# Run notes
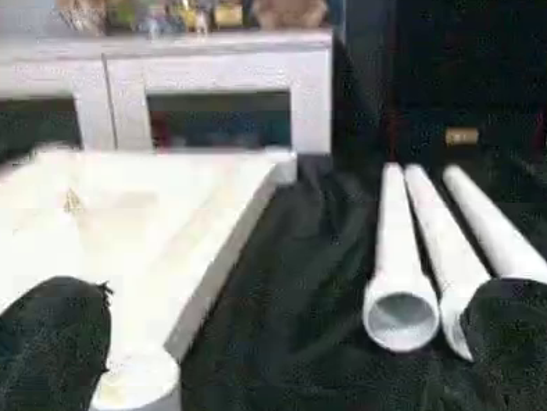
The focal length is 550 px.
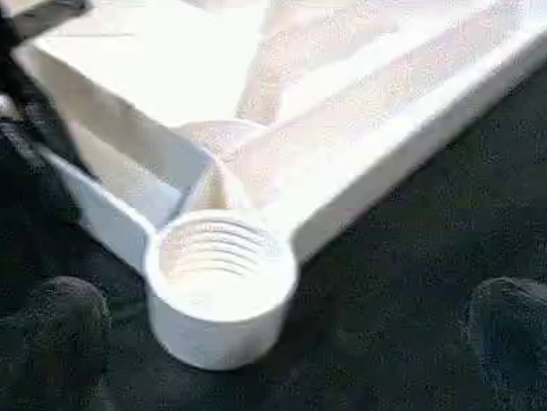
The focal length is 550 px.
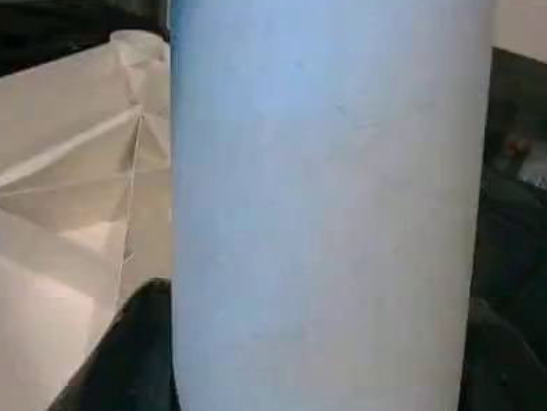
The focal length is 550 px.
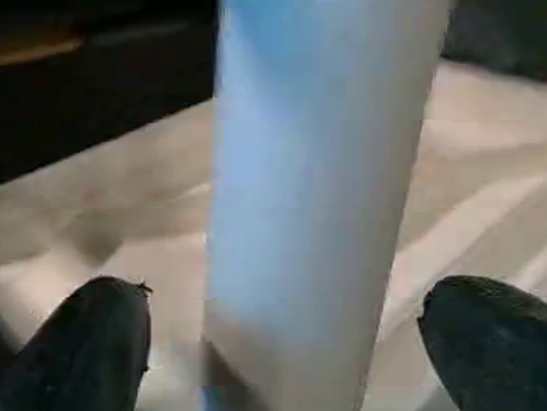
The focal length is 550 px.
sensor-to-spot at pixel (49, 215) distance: 34.6 centimetres
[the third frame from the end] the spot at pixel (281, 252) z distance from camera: 21.3 centimetres
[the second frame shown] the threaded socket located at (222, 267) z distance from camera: 21.7 centimetres
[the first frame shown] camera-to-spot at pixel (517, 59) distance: 98.2 centimetres
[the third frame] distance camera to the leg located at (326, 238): 6.5 centimetres
